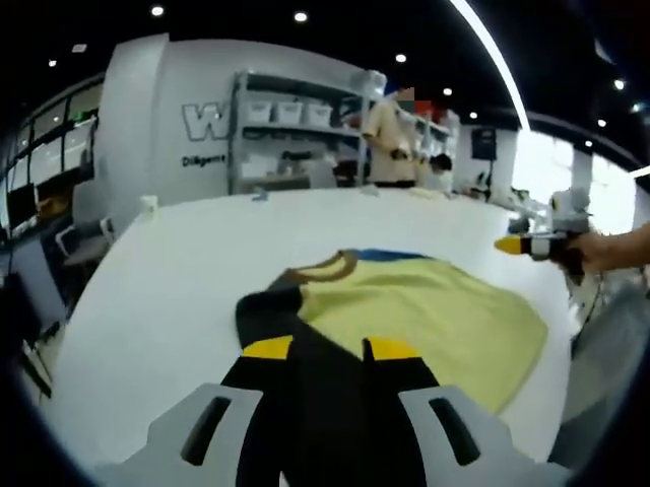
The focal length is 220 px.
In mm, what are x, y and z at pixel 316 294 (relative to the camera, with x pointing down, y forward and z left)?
(63, 259, 16)

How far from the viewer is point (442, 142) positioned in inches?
148.60

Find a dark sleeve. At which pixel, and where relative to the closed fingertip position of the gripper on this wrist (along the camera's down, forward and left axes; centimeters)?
(269,304), offset (2.5, 12.3, 7.0)

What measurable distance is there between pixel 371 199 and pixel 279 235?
0.62 m

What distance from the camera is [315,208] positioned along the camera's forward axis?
0.76 metres

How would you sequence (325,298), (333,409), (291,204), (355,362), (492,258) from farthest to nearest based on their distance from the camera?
(291,204), (492,258), (325,298), (355,362), (333,409)

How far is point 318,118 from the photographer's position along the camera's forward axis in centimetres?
207.6

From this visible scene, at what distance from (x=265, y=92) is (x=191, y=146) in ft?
3.66

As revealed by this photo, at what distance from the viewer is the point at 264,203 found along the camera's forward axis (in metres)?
0.80

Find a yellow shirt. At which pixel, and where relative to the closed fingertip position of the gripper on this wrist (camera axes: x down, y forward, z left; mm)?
(447,315), offset (53, 140, -171)

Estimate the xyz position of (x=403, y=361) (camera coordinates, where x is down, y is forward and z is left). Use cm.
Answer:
(5.1, 7.9, -3.2)

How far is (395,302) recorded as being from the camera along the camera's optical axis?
11.32 inches

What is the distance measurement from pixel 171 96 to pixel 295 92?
5.148 ft

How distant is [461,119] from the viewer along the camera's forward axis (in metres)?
4.09

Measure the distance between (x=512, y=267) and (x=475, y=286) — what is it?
236 mm

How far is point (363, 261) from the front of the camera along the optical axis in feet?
1.31

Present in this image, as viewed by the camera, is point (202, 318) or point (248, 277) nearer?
point (202, 318)

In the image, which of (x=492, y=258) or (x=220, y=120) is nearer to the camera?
(x=492, y=258)

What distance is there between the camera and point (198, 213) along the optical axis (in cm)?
64.5
